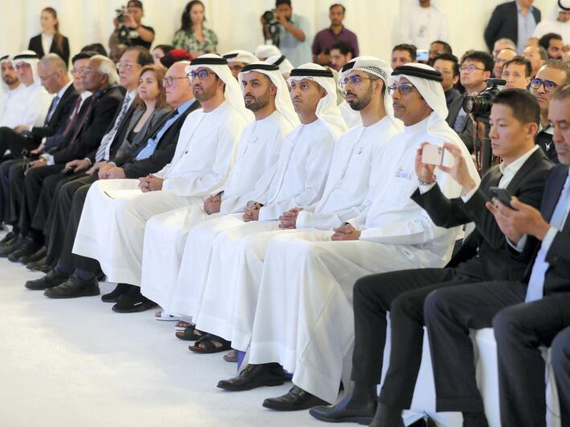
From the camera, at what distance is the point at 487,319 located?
3193mm

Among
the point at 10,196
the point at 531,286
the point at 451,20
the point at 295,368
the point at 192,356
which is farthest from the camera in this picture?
the point at 451,20

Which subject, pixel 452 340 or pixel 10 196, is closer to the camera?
pixel 452 340

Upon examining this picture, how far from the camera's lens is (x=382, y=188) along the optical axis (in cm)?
417

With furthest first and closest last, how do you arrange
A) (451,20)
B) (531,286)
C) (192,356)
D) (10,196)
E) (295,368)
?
(451,20)
(10,196)
(192,356)
(295,368)
(531,286)

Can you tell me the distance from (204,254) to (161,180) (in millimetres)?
1239

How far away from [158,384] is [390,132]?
62.2 inches

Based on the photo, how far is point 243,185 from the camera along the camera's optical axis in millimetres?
5222

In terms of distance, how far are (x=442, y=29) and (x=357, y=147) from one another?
700cm

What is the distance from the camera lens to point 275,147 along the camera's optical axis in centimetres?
515

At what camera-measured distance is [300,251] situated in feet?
12.7

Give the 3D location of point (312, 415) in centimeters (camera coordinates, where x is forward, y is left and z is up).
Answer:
(370, -11, -80)

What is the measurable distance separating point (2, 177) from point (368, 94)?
4253 millimetres

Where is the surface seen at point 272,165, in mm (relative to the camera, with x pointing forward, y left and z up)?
(5144, 66, 265)

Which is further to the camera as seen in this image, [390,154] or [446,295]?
[390,154]

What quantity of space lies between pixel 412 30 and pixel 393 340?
818cm

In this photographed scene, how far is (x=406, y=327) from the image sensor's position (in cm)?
335

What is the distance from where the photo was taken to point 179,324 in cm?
503

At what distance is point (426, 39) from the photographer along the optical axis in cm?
1100

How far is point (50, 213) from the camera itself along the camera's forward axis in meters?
6.68

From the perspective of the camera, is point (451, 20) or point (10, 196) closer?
point (10, 196)

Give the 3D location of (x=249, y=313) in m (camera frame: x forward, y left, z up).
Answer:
(4.25, 0.16, -0.46)

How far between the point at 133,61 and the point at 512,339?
14.9 feet
